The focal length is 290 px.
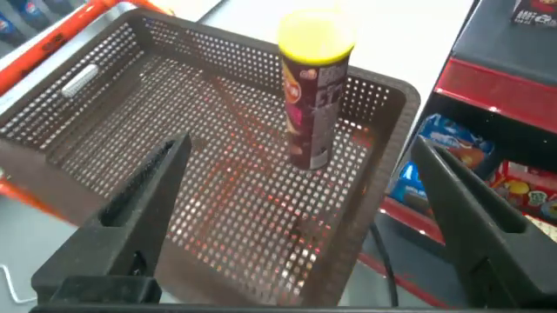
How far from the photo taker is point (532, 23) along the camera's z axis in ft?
1.05

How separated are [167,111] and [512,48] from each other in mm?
486

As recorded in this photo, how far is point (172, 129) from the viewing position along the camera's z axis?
1.580 feet

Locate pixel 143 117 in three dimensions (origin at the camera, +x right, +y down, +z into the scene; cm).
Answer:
(-23.2, -7.5, 49.7)

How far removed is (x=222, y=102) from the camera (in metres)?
0.50

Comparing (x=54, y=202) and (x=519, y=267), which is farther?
(x=54, y=202)

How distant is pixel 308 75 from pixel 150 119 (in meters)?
0.34

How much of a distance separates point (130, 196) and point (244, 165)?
350 mm

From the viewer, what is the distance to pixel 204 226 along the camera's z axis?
39.9cm

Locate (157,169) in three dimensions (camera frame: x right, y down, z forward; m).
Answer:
(-0.042, 0.003, 0.101)

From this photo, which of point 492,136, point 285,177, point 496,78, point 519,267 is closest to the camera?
point 519,267

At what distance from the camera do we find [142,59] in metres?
0.56

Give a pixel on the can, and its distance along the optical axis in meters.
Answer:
(315, 96), 0.276 meters

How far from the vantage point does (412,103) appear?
370mm

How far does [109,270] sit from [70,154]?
506mm

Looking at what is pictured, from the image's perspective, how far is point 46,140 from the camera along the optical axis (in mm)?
467

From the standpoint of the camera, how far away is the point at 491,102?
31.9cm

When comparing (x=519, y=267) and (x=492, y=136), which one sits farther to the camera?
(x=492, y=136)
